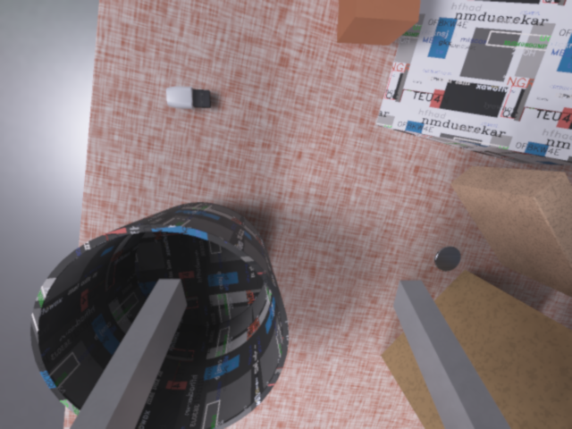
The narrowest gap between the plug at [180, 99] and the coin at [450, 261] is 23.1 centimetres.
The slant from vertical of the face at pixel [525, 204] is 0°.
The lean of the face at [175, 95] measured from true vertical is 86°.
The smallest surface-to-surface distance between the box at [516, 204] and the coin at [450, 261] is 2.6 centimetres.
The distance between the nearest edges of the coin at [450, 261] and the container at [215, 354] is 15.2 centimetres.
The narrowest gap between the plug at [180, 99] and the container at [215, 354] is 6.9 centimetres.
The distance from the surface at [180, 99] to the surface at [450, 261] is 26.6 centimetres.
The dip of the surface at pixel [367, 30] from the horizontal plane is 90°.
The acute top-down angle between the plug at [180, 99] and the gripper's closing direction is 2°.
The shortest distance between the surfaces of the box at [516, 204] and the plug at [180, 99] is 20.8 centimetres.
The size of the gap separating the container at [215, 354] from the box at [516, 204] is 16.3 centimetres.
